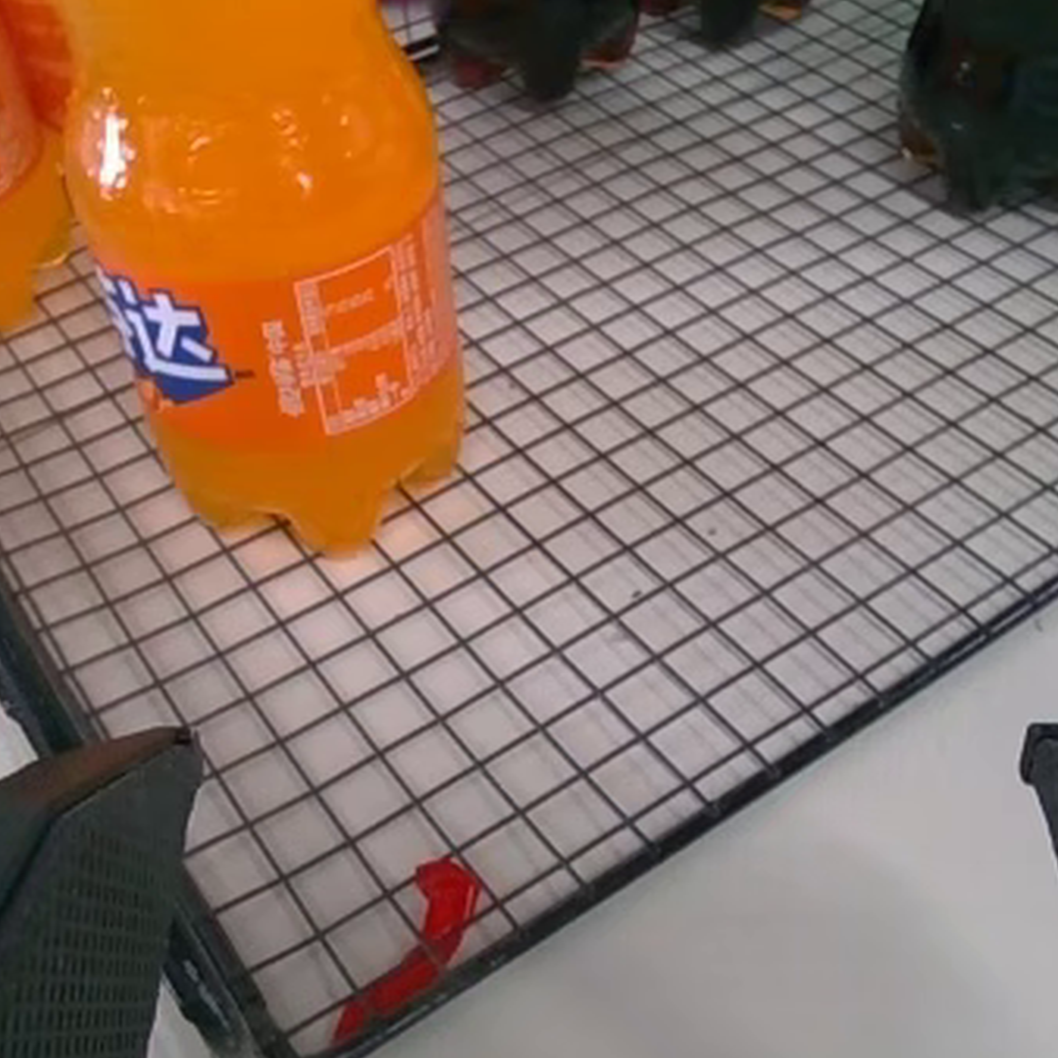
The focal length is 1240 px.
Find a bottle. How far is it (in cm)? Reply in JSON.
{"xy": [255, 161], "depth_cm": 18.6}
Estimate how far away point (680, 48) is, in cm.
36.8
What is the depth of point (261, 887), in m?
0.200
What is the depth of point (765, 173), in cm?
32.3
